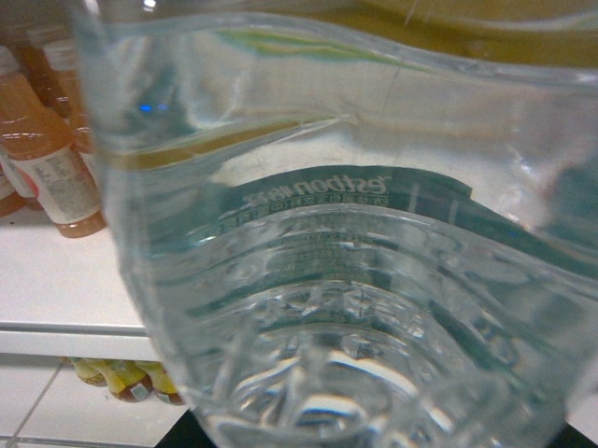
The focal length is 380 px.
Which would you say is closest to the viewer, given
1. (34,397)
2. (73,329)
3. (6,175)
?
(73,329)

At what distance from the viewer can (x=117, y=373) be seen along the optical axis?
522mm

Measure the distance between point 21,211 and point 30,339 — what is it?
218 mm

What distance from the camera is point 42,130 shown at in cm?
36.4

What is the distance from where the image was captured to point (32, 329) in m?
0.350

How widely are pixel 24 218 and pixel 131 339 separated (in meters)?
0.273

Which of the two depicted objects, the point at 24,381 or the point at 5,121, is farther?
the point at 24,381

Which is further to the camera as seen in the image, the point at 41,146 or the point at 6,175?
the point at 6,175

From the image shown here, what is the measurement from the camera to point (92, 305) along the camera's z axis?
355 mm

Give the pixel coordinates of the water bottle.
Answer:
(335, 279)

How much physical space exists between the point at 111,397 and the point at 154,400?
0.075 m

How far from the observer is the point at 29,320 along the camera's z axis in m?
0.347

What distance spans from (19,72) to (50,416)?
503 millimetres

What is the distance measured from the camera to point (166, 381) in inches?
21.61

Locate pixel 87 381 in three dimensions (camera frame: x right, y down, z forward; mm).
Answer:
(-344, 235, 583)

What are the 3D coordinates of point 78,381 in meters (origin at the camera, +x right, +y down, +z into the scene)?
(-0.376, 0.247, 0.611)

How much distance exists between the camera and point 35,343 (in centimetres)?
35.5

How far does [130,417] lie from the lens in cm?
55.3
